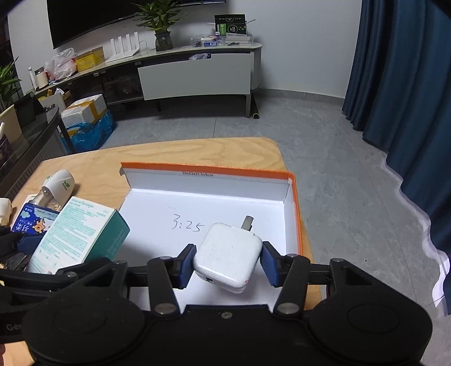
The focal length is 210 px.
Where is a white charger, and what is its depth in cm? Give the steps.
Position in the image: (226, 258)
Edges: (215, 284), (239, 227)
Size in the image = √((239 - 215)² + (284 - 227)²) = 62 px
Actual size ≈ 4.0 cm
Depth = focal length × actual size / size in the image = 210 × 4.0 / 62 = 13.5 cm
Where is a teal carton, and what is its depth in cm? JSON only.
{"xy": [88, 230], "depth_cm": 13.7}
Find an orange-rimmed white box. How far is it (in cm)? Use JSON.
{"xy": [169, 209], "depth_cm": 26.8}
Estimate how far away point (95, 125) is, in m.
1.01
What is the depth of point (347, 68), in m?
1.17
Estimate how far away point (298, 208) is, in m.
0.21
